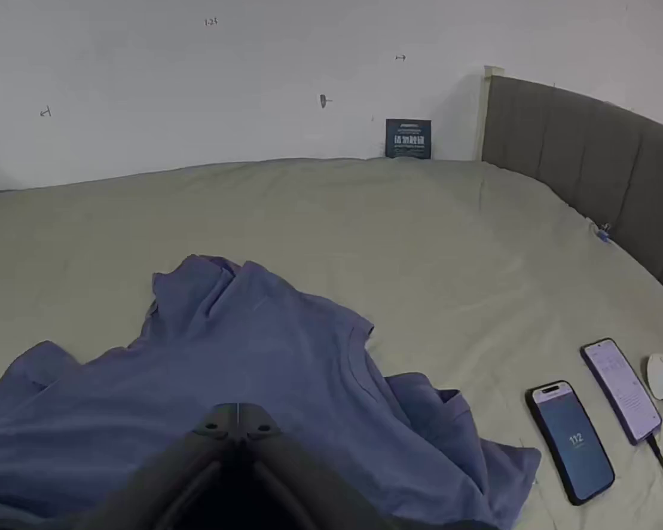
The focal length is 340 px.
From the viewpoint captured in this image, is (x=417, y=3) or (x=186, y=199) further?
(x=417, y=3)

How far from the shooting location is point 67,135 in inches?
34.02

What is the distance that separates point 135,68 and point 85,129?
28.3cm

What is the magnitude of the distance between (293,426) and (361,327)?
0.15 metres

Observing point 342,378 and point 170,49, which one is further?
point 170,49

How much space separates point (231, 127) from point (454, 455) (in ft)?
3.44

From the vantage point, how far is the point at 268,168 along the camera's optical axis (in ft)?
3.10

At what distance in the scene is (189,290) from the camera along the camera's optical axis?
422 millimetres

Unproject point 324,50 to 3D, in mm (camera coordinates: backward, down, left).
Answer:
(-942, -670, -12)

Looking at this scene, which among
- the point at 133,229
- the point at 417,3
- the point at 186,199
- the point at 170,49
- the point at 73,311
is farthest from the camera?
the point at 417,3

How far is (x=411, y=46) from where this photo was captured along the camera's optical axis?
0.98 metres

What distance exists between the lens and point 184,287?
42.6cm

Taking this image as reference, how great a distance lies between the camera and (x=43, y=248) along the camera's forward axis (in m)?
0.51

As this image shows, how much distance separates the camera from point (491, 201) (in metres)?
0.77

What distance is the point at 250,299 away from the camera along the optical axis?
0.42 meters

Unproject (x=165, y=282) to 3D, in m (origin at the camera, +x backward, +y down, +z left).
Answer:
(-0.433, 0.025, 0.229)

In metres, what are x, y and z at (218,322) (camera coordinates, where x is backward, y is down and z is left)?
(-0.381, 0.070, 0.131)

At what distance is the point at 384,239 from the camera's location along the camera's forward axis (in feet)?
1.98

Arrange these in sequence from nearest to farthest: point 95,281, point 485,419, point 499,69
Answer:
point 485,419 → point 95,281 → point 499,69

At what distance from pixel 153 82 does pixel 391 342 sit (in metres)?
1.02

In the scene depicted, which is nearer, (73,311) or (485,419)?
(485,419)

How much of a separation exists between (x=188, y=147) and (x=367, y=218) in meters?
0.69

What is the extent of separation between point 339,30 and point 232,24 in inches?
13.11
